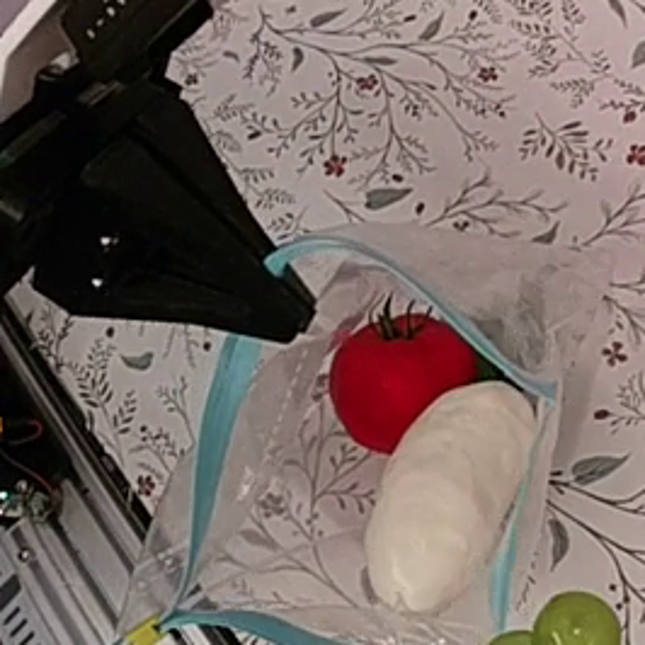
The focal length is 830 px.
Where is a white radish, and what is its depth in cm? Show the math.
Location: (452, 491)
Opposite edges: (386, 468), (506, 521)
Span in pixels = √((506 - 386)² + (521 - 468)²) = 131 px
Actual span ≈ 5.5 cm
Depth = focal length × actual span / span in pixels = 830 × 5.5 / 131 = 34.8 cm
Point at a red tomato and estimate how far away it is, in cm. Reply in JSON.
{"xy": [398, 377], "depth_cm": 40.3}
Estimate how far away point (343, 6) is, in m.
0.628
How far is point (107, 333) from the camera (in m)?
0.589
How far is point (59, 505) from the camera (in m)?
0.546
